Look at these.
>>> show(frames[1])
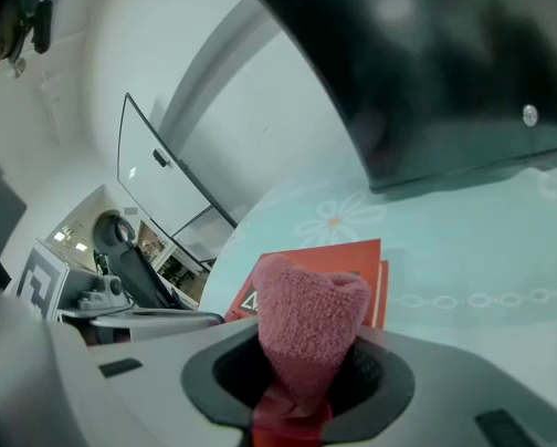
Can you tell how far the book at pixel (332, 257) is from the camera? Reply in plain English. Close to 15.2 cm.
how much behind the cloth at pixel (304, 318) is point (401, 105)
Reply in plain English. by 6.1 cm
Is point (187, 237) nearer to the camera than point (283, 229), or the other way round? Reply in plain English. Point (283, 229) sits closer.
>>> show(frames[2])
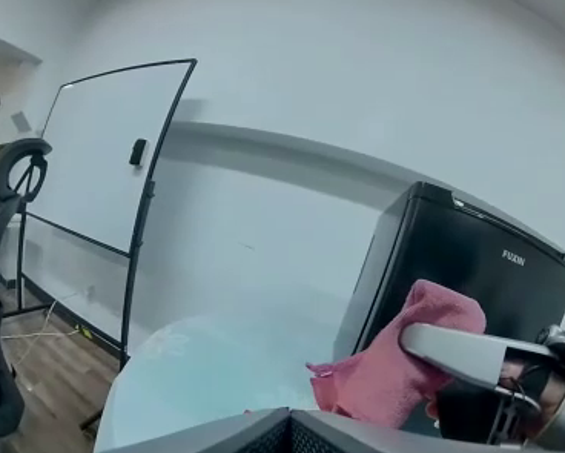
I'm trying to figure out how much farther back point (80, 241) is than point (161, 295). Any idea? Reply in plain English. 18.3 cm farther.
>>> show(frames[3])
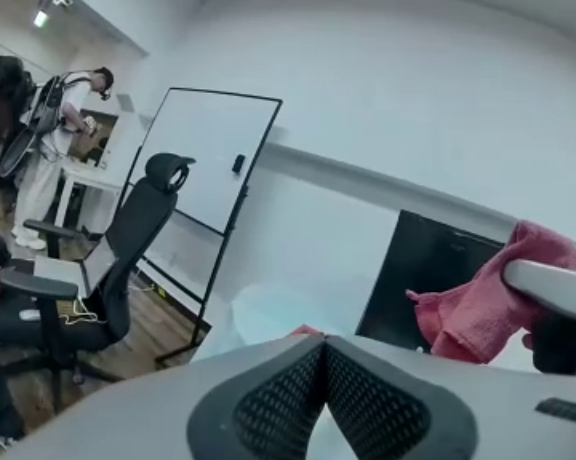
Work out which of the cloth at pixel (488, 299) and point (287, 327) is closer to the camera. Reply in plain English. The cloth at pixel (488, 299) is closer to the camera.
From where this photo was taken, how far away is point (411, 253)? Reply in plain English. I'd estimate 67.7 cm.
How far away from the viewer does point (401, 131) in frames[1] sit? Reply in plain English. About 13.4 cm from the camera.
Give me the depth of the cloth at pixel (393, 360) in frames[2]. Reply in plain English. 13.9 cm.
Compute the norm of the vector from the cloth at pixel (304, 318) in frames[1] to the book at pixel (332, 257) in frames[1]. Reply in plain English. I'd say 10.3 cm.
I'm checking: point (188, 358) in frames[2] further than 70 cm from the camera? no
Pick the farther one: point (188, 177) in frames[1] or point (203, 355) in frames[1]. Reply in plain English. Point (188, 177) in frames[1] sits farther back.
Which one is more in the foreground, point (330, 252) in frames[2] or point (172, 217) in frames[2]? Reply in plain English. That would be point (330, 252) in frames[2].
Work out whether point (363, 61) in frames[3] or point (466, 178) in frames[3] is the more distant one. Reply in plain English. I'd go with point (363, 61) in frames[3].
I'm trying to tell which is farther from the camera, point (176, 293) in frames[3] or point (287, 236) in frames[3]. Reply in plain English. Point (176, 293) in frames[3] is further.
